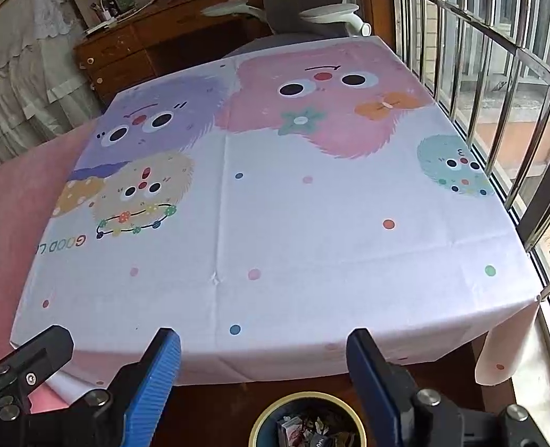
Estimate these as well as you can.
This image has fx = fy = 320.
[request] Depth check: which is nearer the camera, the spot at (285, 4) or the spot at (275, 348)?
[reply] spot at (275, 348)
[request] what is distance of the spot at (163, 3) to the camera
Give it in cm. Digits only.
[reply] 147
[request] What depth would a depth sensor at the camera report for the spot at (109, 58)? Give it in cm. Digits only.
[reply] 159
[request] For this image, is the spot at (180, 32) less than 210 centimetres away from the camera? (Y/N)
[reply] Y
[request] distance from the spot at (285, 4) to the spot at (163, 3)? Give it in cm. Digits only.
[reply] 78
[request] what's the real distance the spot at (249, 4) to the spot at (109, 58)
Give it in cm. Digits only.
[reply] 90
[request] Estimate the camera's range to the spot at (249, 4). Give it in cm. Digits only.
[reply] 138
